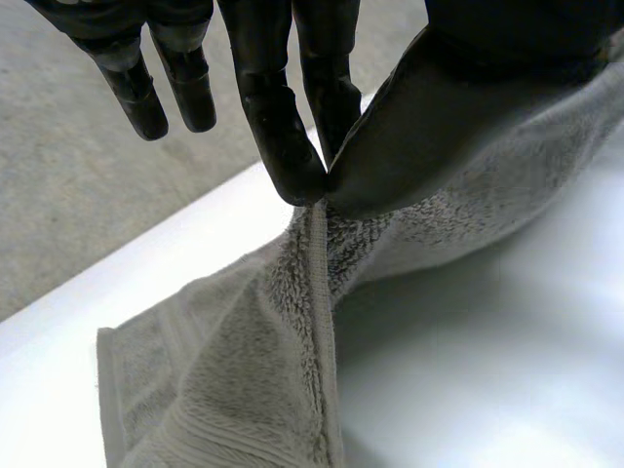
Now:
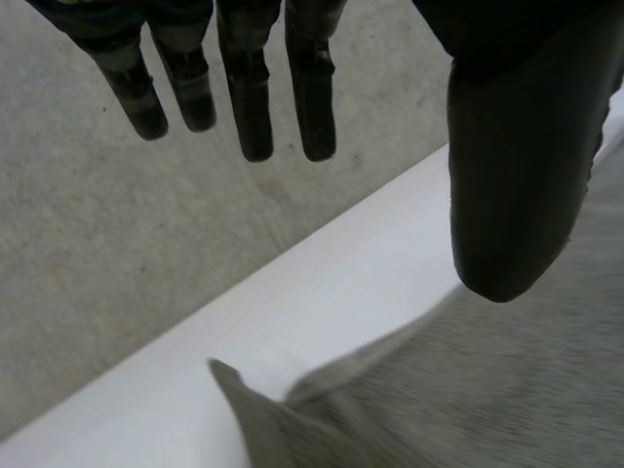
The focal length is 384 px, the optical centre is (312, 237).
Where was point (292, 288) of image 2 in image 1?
[188, 238]
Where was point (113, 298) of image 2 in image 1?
[27, 245]
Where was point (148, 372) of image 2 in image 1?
[63, 306]
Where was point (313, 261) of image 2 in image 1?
[208, 216]
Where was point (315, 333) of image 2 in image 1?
[197, 275]
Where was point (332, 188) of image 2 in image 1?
[233, 150]
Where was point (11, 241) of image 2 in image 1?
out of view
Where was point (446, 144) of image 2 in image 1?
hidden
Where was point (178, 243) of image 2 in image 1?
[88, 197]
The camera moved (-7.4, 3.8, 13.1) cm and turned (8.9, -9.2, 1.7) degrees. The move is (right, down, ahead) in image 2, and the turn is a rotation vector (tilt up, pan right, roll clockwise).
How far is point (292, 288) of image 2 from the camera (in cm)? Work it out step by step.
Match in image 1: (188, 238)
Lens distortion: small
Corrected for the turn = (188, 238) rotated by (-8.9, 9.2, -1.7) degrees = (253, 300)
Disparity in x = 253 - 292 = -39 px
Pixels from centre = 253 - 312 = -59 px
Depth = (focal length · move right - pixels from centre · move ahead) / disparity = (384 · (-7.4) - (-59) · 13.1) / (-39) = (-2841.6 - (-772.9)) / (-39) = -2068.7 / (-39) = 53.0 cm
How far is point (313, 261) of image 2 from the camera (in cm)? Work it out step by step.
Match in image 1: (208, 216)
Lens distortion: small
Corrected for the turn = (208, 216) rotated by (-8.9, 9.2, -1.7) degrees = (272, 278)
Disparity in x = 272 - 313 = -41 px
Pixels from centre = 272 - 312 = -40 px
Depth = (focal length · move right - pixels from centre · move ahead) / disparity = (384 · (-7.4) - (-40) · 13.1) / (-41) = (-2841.6 - (-524)) / (-41) = -2317.6 / (-41) = 56.5 cm
